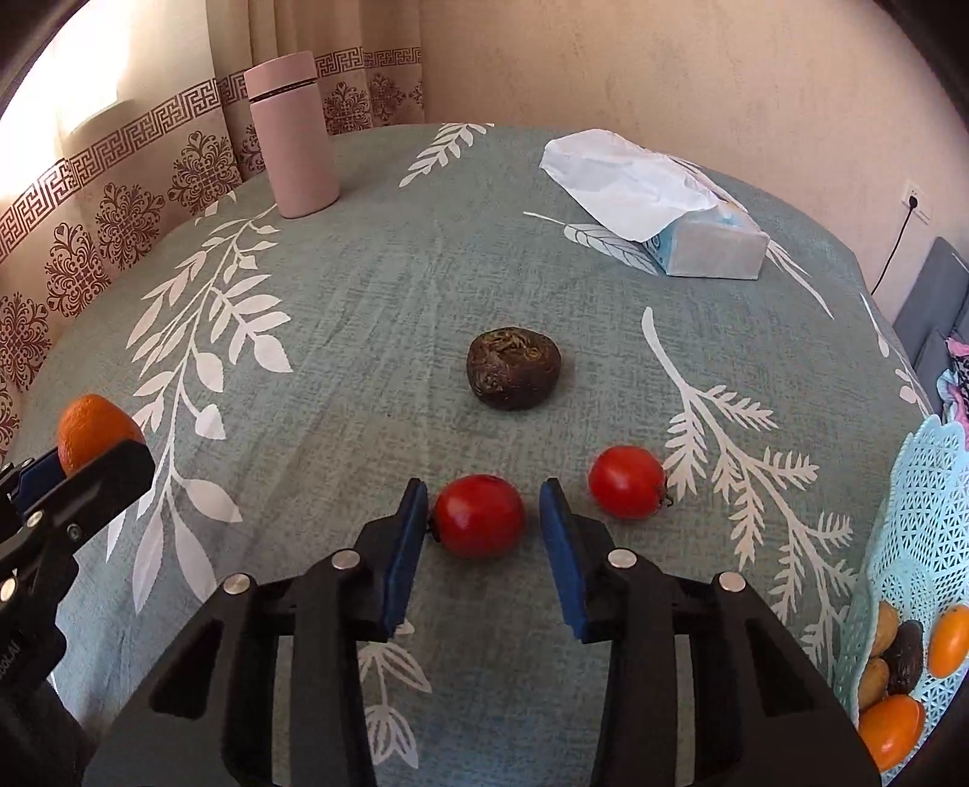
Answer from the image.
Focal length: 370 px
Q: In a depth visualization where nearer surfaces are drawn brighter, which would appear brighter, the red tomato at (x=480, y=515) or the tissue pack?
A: the red tomato
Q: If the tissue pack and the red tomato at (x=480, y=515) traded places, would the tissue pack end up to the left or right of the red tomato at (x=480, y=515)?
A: left
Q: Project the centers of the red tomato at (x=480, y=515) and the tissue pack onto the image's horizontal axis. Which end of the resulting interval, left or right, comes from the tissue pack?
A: right
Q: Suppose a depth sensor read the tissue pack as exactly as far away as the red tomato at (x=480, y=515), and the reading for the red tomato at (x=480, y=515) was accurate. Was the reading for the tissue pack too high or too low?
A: too low
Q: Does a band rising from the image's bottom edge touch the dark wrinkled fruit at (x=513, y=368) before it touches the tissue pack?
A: yes
